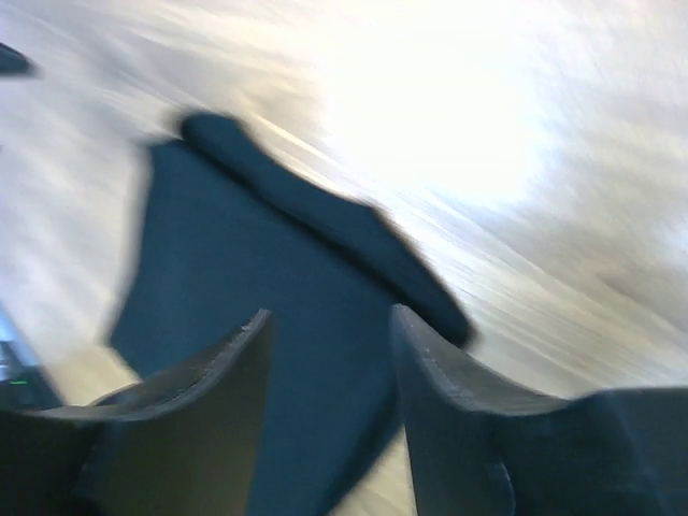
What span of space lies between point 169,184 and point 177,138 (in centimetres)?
4.1

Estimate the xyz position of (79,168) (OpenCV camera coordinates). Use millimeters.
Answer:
(-302, -105, 476)

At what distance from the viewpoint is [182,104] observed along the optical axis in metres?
0.353

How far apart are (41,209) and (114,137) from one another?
0.216 m

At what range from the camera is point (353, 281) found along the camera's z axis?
261 millimetres

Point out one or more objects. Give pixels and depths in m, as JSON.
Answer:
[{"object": "black t-shirt", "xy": [257, 269], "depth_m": 0.308}]

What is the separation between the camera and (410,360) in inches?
4.28

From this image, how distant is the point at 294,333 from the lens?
290 mm

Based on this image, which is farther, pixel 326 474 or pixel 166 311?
pixel 166 311

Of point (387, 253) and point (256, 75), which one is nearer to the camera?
point (387, 253)

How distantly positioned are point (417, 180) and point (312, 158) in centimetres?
7.8

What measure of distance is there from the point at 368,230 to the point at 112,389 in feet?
1.332

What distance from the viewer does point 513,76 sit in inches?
7.87

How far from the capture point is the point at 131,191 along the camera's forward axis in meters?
0.415

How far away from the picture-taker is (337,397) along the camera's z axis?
0.269 m

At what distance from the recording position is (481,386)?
7.9 cm

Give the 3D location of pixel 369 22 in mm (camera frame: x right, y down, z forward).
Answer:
(13, -137, 242)

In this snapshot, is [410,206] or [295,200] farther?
[295,200]
